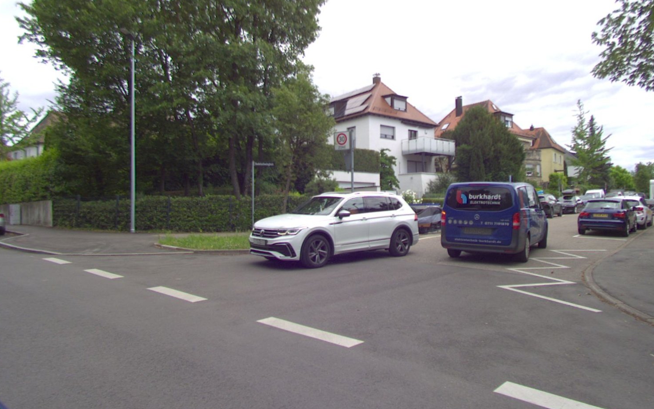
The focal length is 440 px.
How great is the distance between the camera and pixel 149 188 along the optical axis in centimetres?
2628

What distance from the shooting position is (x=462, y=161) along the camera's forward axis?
133 feet

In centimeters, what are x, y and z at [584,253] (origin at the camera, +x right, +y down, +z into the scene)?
(702, 131, 1167)

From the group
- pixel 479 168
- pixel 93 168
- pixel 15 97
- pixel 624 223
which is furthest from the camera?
pixel 15 97

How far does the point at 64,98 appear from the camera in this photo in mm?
22649

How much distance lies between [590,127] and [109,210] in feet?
231

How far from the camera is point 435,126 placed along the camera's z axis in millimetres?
43154

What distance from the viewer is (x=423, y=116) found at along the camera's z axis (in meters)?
43.5

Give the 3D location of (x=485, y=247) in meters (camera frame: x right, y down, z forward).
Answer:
(3.43, 0.89, 9.33)

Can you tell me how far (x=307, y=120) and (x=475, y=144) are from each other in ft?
109

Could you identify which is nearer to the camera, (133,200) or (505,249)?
(505,249)

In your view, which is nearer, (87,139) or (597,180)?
(87,139)

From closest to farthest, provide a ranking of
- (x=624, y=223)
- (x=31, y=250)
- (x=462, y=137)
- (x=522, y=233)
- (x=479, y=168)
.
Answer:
(x=522, y=233) → (x=31, y=250) → (x=624, y=223) → (x=479, y=168) → (x=462, y=137)

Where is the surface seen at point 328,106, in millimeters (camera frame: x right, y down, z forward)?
(50, -3114, 14286)

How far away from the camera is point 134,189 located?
22.2 metres

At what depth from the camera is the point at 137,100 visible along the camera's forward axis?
20395mm

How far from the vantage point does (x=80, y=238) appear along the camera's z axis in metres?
17.2

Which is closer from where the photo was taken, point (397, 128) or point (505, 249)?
point (505, 249)

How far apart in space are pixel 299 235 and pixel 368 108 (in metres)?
32.0

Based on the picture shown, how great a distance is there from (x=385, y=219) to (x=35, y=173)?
2103cm

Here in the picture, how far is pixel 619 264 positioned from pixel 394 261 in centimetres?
498

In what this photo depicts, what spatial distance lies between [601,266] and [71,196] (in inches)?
913

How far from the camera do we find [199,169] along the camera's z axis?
23076 millimetres
